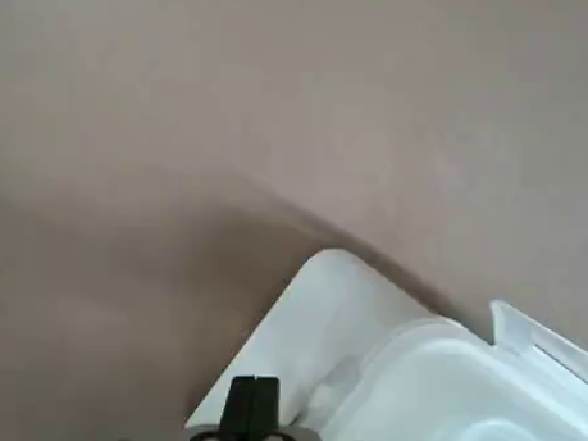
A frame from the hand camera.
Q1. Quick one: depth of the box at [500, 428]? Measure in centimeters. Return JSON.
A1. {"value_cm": 14}

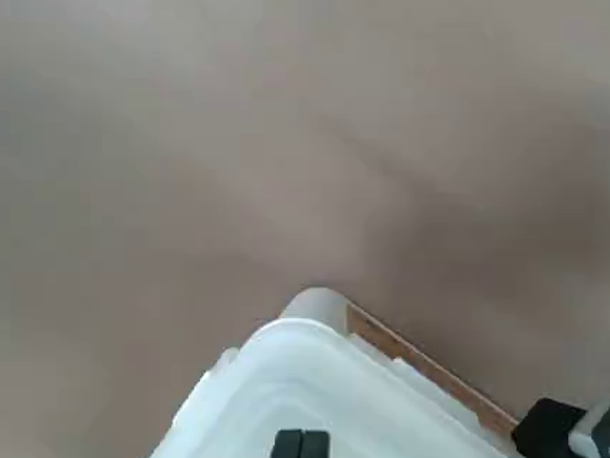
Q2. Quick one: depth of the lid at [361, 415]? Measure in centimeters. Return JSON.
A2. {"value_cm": 16}

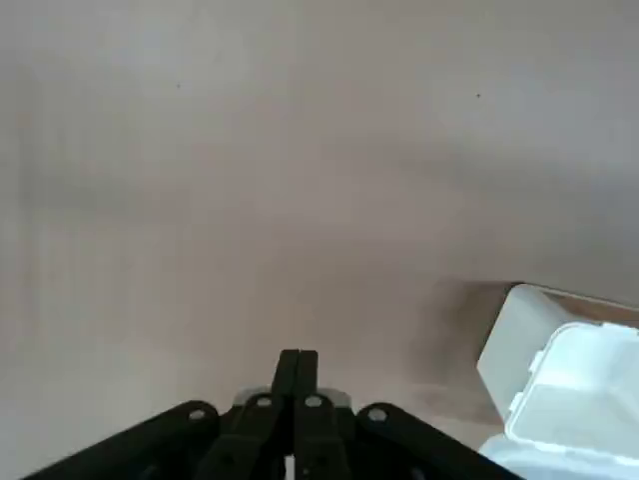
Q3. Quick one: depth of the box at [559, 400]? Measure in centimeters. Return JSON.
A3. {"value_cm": 48}

